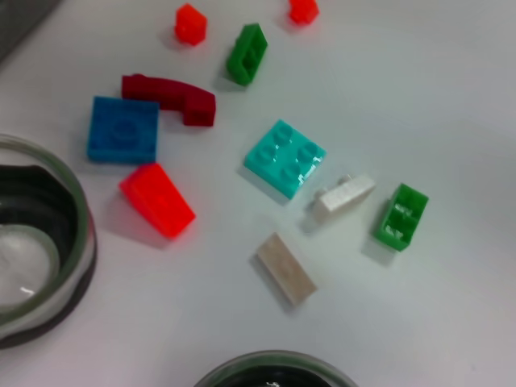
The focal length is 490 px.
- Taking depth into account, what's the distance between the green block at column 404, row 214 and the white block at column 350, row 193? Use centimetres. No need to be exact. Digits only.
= 3
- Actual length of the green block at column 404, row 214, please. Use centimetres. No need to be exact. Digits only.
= 3
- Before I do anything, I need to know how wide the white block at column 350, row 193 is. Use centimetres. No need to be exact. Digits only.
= 1
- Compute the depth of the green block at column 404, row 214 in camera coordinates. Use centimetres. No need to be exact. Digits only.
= 25
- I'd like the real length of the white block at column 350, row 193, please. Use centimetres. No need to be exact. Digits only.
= 3
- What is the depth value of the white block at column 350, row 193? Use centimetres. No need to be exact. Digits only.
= 25
